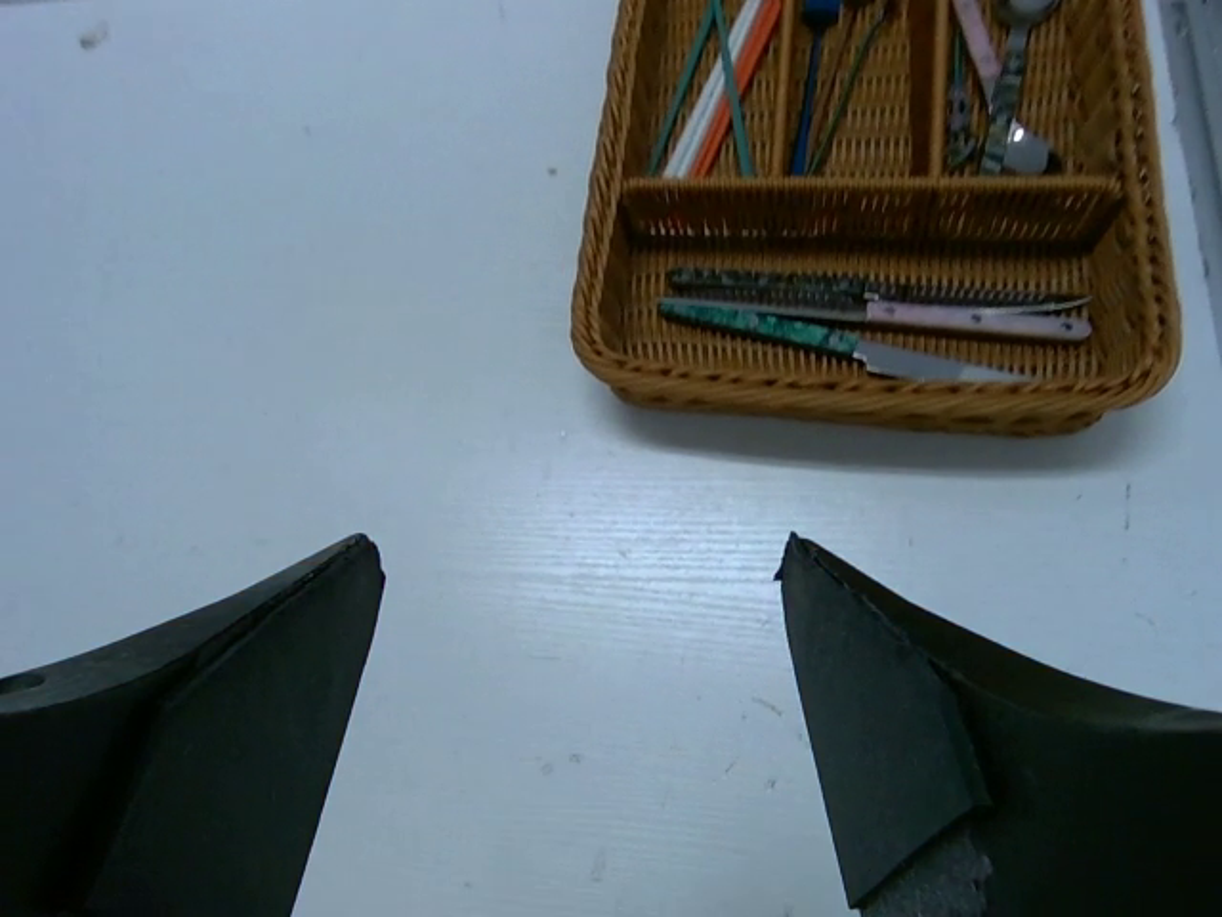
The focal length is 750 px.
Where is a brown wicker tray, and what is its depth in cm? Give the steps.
Position in the image: (1083, 230)
Edge pixels: (587, 217), (1163, 217)
Size in the image = 1163 − 587 = 576 px
Physical size ≈ 29.3 cm
Depth = focal length × physical size ÷ size in the image = 750 × 29.3 ÷ 576 = 38.2 cm
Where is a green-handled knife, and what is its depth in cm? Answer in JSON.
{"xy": [884, 362], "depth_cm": 41.4}
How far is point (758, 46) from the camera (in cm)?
49.8
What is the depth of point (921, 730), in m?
0.08
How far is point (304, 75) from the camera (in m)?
0.59
